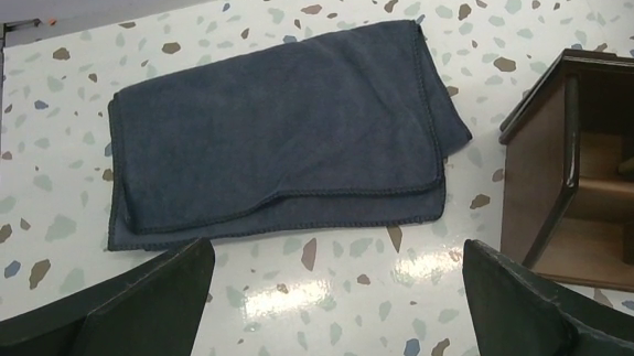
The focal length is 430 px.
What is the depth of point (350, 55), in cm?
40.2
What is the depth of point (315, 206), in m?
0.363
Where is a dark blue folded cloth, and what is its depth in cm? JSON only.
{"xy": [276, 128], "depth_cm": 38.8}
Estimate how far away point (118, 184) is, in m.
0.381
